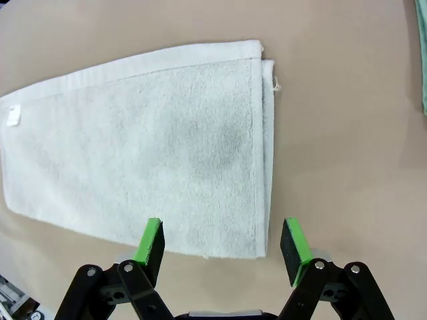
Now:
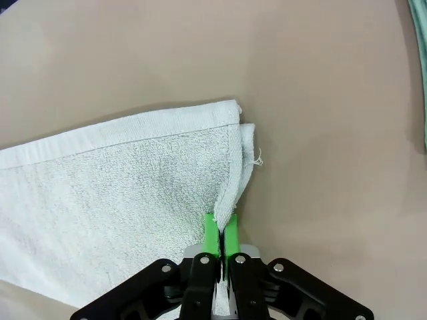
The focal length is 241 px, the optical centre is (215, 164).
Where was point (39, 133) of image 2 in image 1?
[83, 64]
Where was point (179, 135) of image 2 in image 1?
[211, 64]
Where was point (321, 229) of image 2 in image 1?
[325, 163]
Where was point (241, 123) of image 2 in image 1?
[262, 59]
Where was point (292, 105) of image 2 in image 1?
[305, 50]
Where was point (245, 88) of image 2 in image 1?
[267, 33]
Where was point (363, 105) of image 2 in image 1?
[365, 59]
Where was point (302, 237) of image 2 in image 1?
[308, 169]
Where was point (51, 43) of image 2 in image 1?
out of view
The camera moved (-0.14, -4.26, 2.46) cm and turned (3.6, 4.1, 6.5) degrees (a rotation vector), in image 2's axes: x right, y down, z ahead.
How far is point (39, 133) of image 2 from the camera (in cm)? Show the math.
Same point in image 1: (83, 64)
Lens distortion: too large to triangulate
Depth ≈ 16.5 cm
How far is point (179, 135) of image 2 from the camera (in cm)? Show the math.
Same point in image 1: (211, 64)
Lens distortion: too large to triangulate
Depth ≈ 13.6 cm
